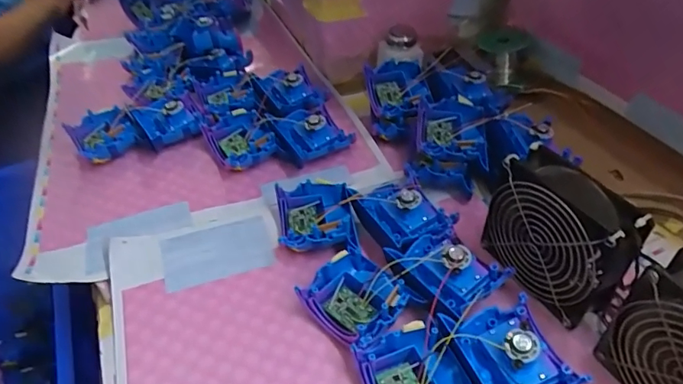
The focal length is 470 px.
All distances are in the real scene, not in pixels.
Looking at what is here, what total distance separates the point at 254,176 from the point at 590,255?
366mm

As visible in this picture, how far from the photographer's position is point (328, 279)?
42.8cm

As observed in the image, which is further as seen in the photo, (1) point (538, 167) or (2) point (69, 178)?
(2) point (69, 178)

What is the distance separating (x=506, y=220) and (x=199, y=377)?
11.82 inches

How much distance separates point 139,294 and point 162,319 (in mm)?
38

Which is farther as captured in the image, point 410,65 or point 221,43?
point 221,43

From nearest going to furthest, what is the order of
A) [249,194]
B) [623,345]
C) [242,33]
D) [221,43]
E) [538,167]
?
[623,345] < [538,167] < [249,194] < [221,43] < [242,33]

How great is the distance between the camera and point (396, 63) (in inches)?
24.06

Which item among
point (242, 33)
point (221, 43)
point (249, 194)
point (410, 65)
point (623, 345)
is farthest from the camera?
point (242, 33)

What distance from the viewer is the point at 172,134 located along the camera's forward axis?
0.58 m

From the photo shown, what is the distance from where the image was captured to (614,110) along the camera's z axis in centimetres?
59.6

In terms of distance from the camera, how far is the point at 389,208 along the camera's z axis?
48.9 centimetres

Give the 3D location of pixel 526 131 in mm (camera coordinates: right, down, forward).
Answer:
(208, -68, 535)

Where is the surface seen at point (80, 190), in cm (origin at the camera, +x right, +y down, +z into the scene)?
(-30.9, -0.2, 56.2)

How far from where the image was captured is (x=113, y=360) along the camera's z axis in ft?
1.33

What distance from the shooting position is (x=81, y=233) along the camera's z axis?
504 millimetres

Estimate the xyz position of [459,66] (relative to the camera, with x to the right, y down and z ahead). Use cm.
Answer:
(15.3, -16.3, 61.4)

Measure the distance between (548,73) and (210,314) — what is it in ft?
1.74

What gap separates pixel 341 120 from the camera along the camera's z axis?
0.63 m

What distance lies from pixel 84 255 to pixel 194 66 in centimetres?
31.1

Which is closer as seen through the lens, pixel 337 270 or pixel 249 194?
pixel 337 270

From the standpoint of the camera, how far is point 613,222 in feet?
1.22

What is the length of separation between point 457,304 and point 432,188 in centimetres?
16.1
